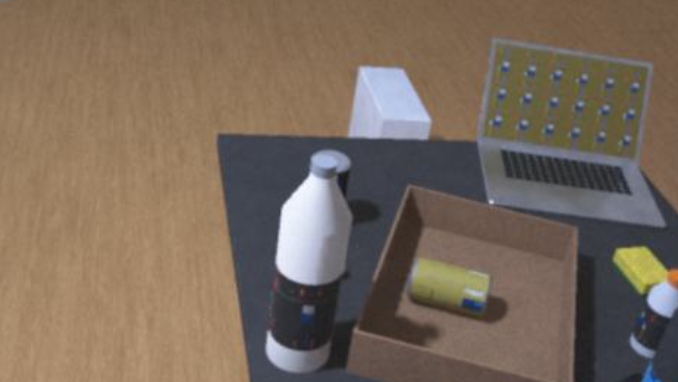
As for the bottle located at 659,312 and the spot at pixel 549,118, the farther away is the spot at pixel 549,118.
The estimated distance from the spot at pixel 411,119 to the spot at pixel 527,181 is 2.7 feet.
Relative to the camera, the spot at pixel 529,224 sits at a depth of 4.7 feet.
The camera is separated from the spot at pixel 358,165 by 5.4 feet.
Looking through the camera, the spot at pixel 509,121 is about 5.8 feet away.
